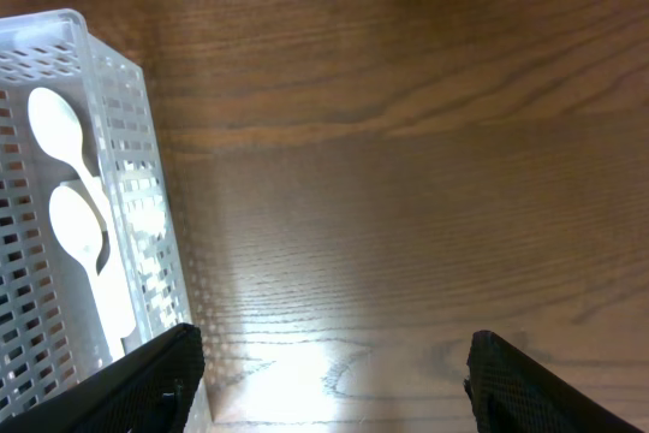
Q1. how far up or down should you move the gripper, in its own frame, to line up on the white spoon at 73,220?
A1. 6.1 cm down

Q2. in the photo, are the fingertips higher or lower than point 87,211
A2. lower

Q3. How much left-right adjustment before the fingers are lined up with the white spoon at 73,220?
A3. 20.7 cm to the left

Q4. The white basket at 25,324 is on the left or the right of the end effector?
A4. left

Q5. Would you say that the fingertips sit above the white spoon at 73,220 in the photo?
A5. nope

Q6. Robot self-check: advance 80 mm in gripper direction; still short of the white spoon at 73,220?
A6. yep

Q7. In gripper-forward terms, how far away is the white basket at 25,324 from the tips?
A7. 15.8 cm

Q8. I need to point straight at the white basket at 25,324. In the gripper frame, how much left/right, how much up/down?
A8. 23.3 cm to the left and 12.5 cm down

